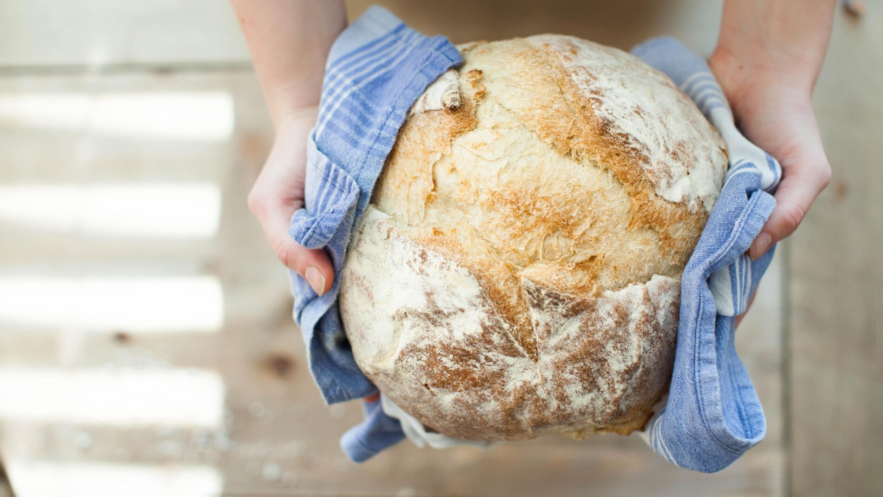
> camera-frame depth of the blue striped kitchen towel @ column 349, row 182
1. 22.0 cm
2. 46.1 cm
2
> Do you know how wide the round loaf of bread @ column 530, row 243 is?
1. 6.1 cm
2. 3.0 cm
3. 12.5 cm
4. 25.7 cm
4
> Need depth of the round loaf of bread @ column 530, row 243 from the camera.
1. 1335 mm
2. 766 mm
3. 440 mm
3
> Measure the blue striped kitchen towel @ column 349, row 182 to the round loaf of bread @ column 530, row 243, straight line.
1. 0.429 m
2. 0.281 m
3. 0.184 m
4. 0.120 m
4
